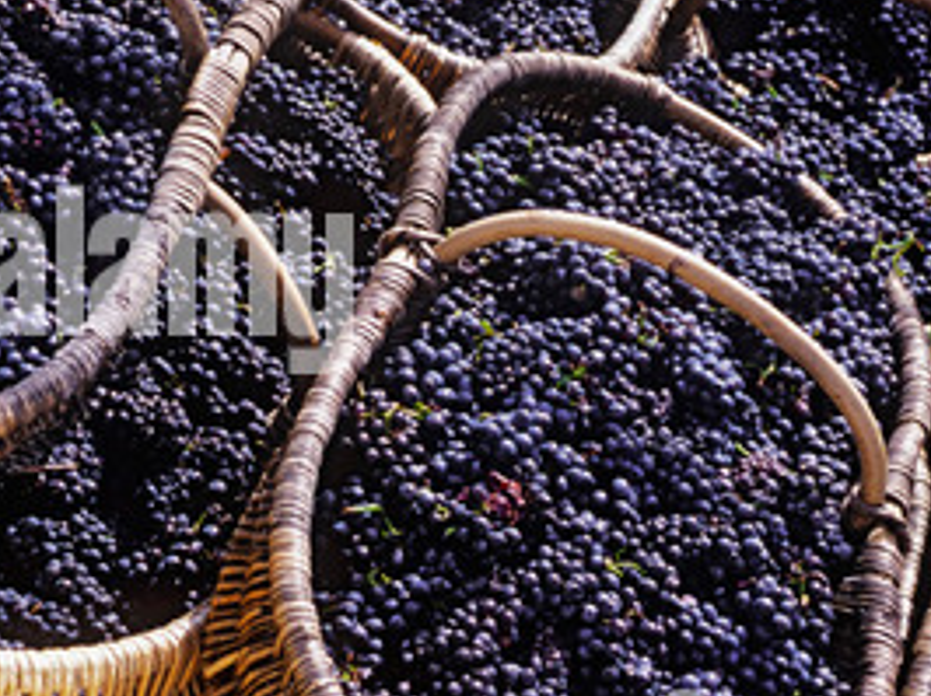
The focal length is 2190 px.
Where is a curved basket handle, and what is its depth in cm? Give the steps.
Location: (708, 288)
Endpoints: (495, 215), (883, 435)
Apparent span = √((883 − 495)² + (435 − 215)²) = 446 px
True span ≈ 31.4 cm
Depth = focal length × true span ÷ apparent span = 2190 × 31.4 ÷ 446 = 154.2 cm
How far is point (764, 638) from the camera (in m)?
1.504
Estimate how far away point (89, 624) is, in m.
1.480
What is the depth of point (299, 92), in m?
1.764
